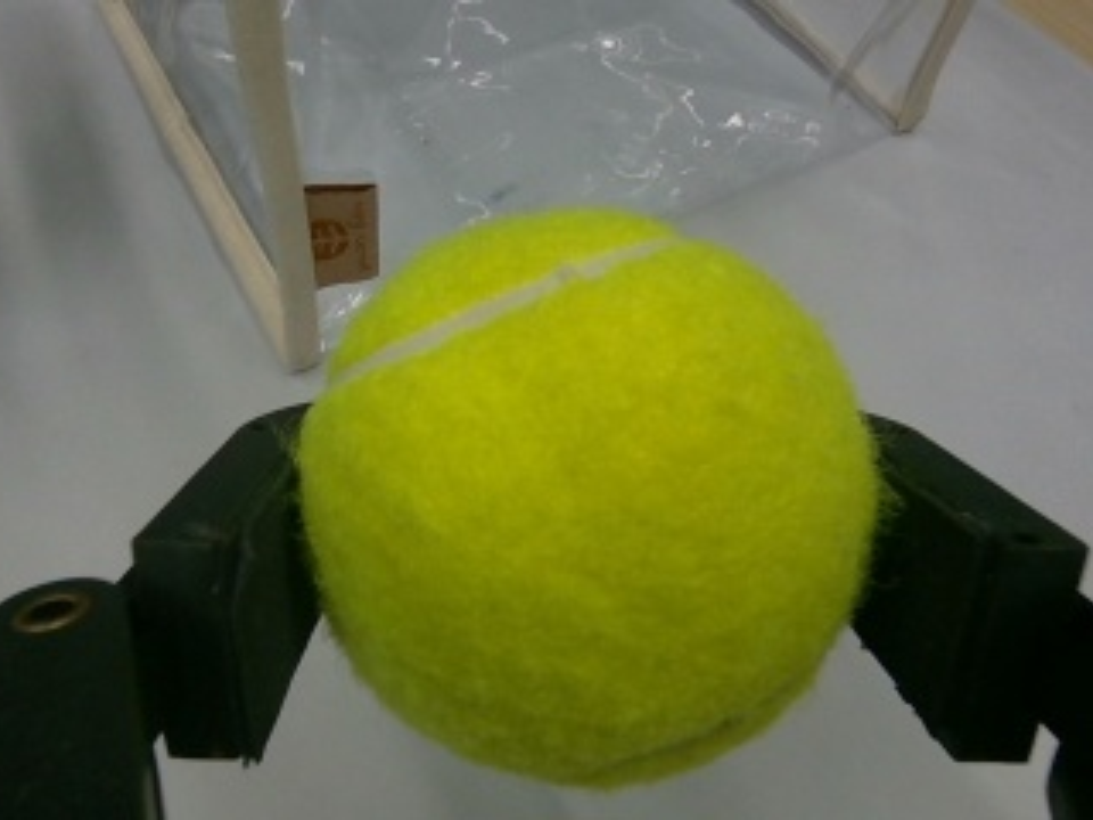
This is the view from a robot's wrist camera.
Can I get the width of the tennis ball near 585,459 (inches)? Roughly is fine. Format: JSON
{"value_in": 2}
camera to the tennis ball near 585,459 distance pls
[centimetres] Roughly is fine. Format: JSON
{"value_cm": 6}
